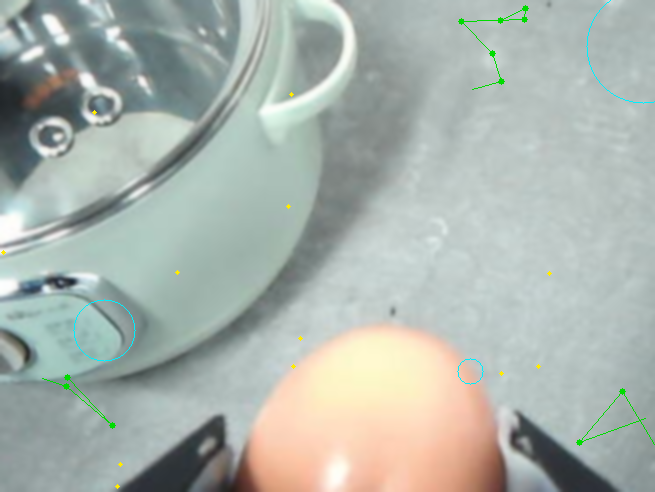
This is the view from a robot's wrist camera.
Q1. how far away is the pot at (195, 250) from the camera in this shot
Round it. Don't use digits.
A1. thirty-five centimetres

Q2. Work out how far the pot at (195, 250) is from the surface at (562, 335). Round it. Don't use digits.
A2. nineteen centimetres

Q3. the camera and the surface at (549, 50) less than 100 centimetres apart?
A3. yes

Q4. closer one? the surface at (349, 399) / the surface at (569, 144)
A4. the surface at (349, 399)

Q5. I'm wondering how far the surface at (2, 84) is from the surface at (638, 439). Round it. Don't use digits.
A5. forty centimetres

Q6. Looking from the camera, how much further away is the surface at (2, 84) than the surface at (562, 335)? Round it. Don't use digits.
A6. eight centimetres

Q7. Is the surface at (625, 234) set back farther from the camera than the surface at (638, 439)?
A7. yes

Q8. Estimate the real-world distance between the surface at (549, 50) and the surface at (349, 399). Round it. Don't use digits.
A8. forty-three centimetres

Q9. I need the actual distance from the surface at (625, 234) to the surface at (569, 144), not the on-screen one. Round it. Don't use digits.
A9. seven centimetres

